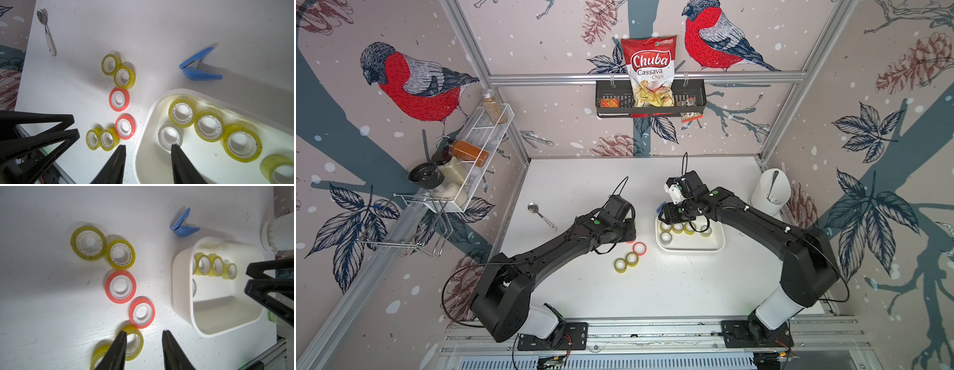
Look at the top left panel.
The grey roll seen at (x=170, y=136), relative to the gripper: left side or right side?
Should be right.

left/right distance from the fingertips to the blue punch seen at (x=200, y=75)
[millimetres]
Estimate: 89 mm to the right.

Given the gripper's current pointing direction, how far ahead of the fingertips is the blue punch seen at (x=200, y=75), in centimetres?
The blue punch seen at (x=200, y=75) is 10.5 cm ahead.

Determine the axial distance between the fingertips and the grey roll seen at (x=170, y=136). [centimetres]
8.7 cm in the pointing direction.

